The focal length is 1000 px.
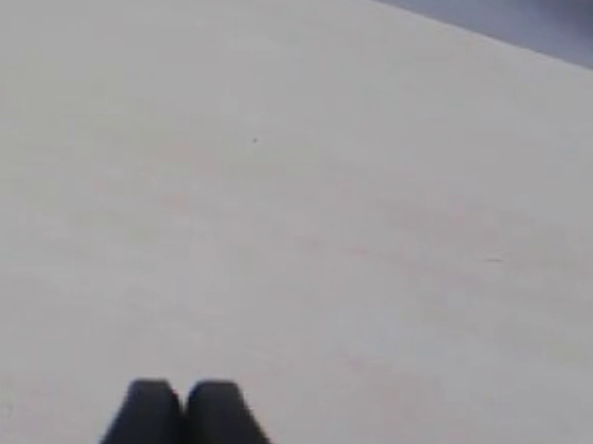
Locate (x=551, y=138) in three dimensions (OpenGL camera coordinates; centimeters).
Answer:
(13.6, 4.5, -56.7)

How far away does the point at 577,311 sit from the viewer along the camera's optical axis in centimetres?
48.5

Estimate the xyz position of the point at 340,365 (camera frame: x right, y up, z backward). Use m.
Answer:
(0.017, -0.059, -0.419)

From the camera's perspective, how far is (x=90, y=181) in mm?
442

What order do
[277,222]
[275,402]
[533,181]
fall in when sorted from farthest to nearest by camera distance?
[533,181], [277,222], [275,402]

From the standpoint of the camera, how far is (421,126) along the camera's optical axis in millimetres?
540

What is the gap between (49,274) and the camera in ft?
1.32

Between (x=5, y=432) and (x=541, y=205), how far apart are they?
0.978 feet

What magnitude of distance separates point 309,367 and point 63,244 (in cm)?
11.4

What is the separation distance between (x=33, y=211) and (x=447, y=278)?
0.19m

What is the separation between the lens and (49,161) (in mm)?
442

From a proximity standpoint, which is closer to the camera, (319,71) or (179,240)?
(179,240)

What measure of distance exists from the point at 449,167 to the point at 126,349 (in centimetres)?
21.2

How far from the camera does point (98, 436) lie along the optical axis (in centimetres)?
36.2

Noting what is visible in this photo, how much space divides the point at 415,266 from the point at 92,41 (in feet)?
0.65

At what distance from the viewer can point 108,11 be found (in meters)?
0.53

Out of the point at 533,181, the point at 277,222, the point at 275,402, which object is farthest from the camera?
the point at 533,181

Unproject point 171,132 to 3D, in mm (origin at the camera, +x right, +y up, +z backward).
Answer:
(-60, 43, -479)

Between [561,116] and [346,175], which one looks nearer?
[346,175]

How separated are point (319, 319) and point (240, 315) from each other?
35 mm

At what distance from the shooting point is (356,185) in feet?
1.62

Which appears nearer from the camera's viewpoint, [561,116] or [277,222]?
[277,222]

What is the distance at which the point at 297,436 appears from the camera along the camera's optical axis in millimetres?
390
